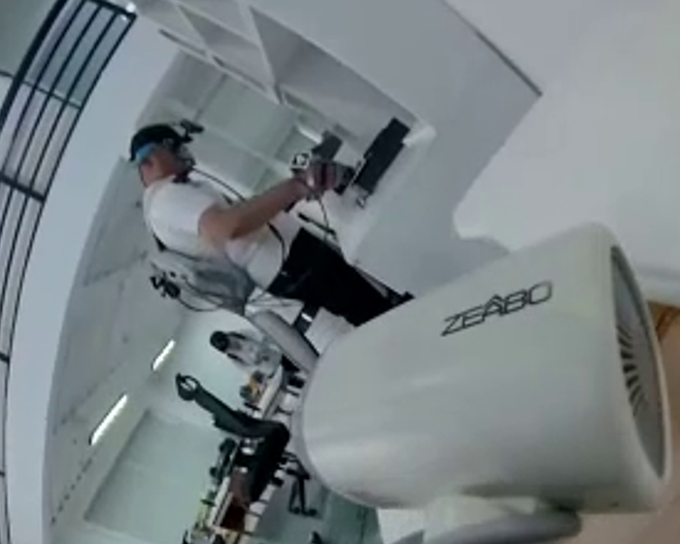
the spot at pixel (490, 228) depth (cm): 30.0
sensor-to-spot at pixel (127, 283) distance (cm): 393.5
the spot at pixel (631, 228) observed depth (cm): 16.1
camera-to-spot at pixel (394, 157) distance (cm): 124.6
